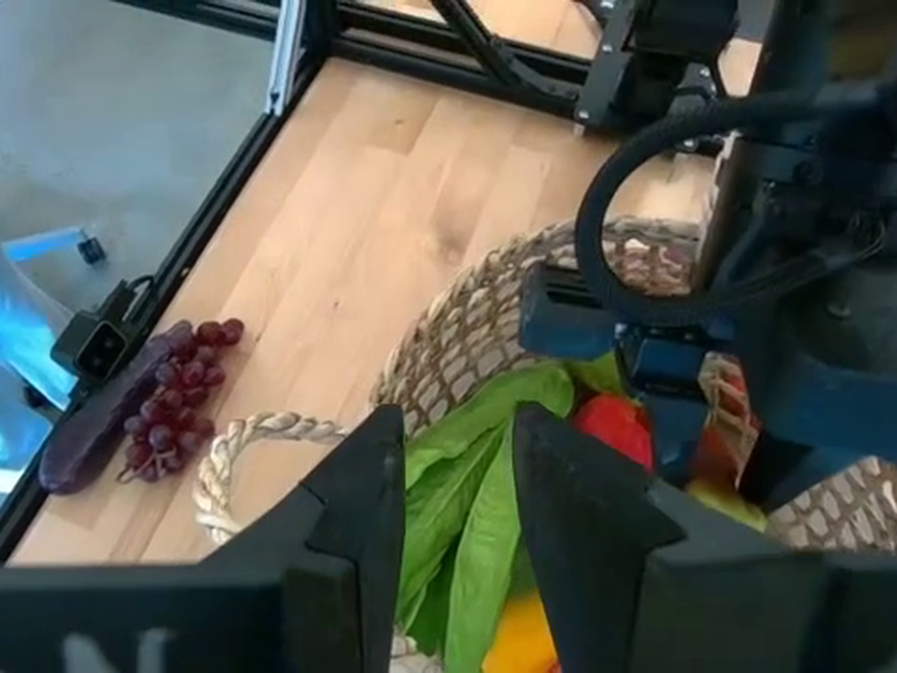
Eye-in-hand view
> Which half, bottom or top, does the red tomato at (x=612, y=419) occupy after the frame is given a three-quarter turn anticlockwise?
bottom
> In the camera image, with column numbers increasing leftward, does the red tomato at (x=612, y=419) have a smaller or larger column number than the gripper?
smaller
